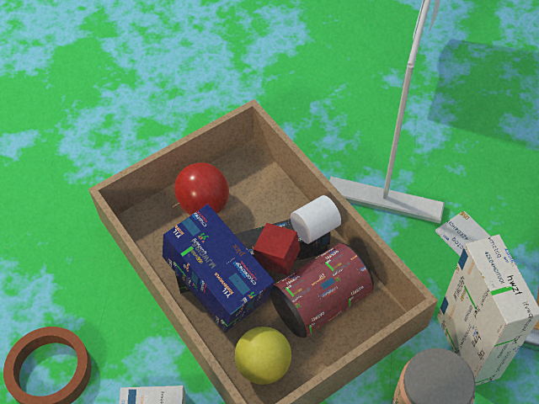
The picture puts the box near 488,309 at a depth of seventy-eight centimetres.
Seen from the camera, of the ball near 263,355 and the spot at 93,162 the further one is the spot at 93,162.
Looking through the camera, the spot at 401,194 is about one hundred four centimetres away.
Taking depth into account, the ball near 263,355 and the box near 488,309 are twenty-five centimetres apart.
The block near 277,248 has a depth from the camera of ninety centimetres.
From where the picture was taken, the spot at 205,273 is about eighty-seven centimetres away.
